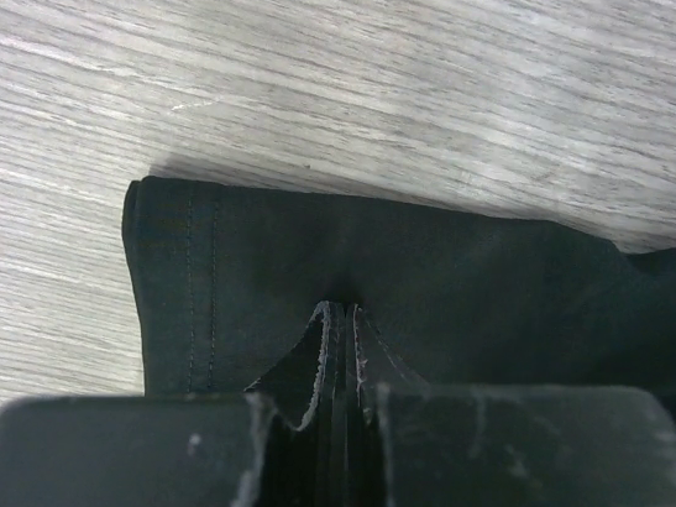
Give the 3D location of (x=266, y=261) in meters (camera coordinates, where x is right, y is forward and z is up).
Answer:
(-0.021, 0.143, -0.002)

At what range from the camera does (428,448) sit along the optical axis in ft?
0.103

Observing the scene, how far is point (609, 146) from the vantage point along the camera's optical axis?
12.8 centimetres

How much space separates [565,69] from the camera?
12.0 centimetres

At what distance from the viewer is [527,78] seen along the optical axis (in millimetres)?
121

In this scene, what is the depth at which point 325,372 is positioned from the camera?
9.0 centimetres

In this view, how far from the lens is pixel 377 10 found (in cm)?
11.6

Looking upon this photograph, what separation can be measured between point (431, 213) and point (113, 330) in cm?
11.0

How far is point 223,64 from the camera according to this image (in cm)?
12.3

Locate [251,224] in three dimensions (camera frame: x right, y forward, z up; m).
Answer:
(-0.024, 0.137, 0.008)

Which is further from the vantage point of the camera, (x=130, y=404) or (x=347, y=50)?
(x=347, y=50)

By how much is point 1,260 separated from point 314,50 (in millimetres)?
114

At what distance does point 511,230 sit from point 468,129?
0.032 m

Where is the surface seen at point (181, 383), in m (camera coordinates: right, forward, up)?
(-0.053, 0.164, -0.044)

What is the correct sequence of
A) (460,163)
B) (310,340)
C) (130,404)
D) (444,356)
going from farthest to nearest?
(444,356), (460,163), (310,340), (130,404)

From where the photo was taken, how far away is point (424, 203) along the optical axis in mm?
137

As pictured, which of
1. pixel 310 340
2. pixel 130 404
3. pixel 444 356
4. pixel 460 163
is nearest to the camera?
pixel 130 404

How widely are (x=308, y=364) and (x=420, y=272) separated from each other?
6.1 cm

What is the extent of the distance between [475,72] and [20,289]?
15.0cm

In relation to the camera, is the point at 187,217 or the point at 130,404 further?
the point at 187,217

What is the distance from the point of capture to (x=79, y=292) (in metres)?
0.155

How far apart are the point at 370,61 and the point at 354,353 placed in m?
0.072

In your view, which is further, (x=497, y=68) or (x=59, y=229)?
(x=59, y=229)
